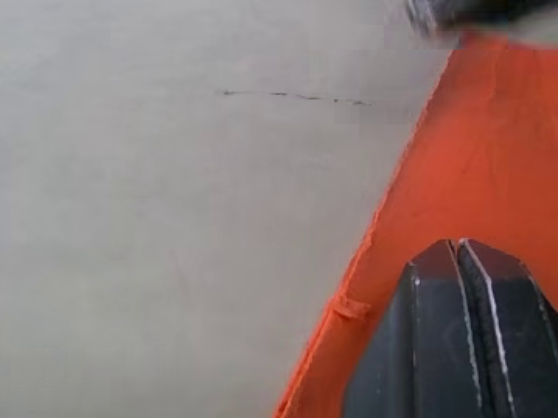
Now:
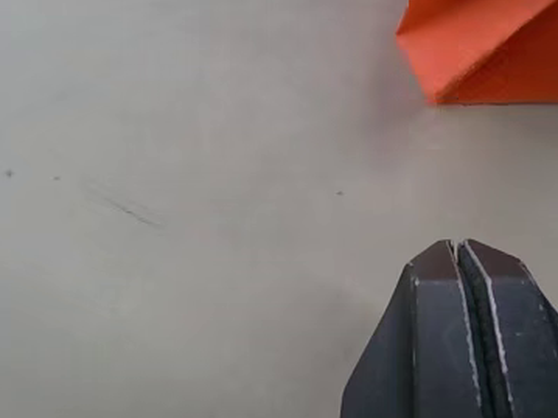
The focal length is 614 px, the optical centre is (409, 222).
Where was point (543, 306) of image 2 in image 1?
on the gripper
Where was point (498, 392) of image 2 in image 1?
on the gripper
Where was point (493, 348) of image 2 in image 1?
on the gripper
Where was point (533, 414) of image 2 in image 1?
on the gripper
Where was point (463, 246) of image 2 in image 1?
on the gripper
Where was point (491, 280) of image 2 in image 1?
on the gripper
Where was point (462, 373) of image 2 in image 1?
on the gripper
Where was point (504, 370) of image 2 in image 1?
on the gripper
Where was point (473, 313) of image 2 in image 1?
on the gripper
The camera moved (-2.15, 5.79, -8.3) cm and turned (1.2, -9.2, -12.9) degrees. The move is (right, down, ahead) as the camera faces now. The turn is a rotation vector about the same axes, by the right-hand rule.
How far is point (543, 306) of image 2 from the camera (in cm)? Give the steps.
In image 1: it moves with the camera, so can't triangulate
Depth ~ 7.3 cm
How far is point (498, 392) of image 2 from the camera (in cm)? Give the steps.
In image 1: it moves with the camera, so can't triangulate
Depth ~ 6.2 cm
